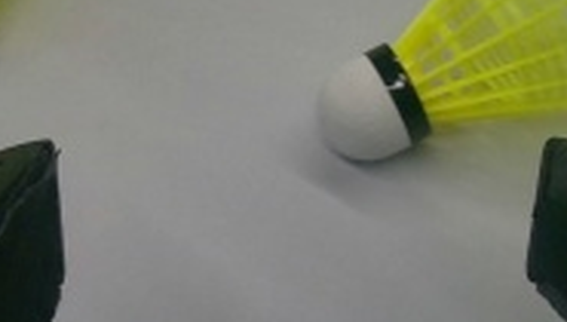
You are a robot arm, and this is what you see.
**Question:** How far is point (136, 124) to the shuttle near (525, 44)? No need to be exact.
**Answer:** About 11 cm apart.

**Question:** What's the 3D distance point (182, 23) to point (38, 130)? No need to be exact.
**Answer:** Estimated: 6 cm.

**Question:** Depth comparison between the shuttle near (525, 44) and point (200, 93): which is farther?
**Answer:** Point (200, 93) is further.

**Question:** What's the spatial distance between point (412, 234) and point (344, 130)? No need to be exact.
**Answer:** Just about 3 cm.

